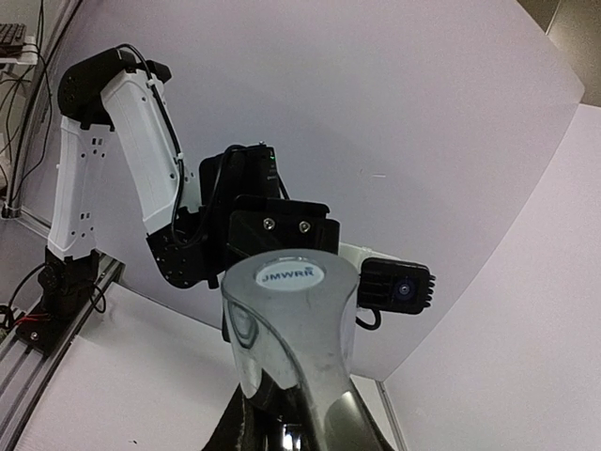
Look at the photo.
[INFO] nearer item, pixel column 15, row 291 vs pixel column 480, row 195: pixel column 15, row 291
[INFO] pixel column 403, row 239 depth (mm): 657
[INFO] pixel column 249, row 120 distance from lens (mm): 545
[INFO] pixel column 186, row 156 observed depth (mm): 558
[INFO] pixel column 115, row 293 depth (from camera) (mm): 590
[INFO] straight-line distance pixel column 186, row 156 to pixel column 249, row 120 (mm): 131
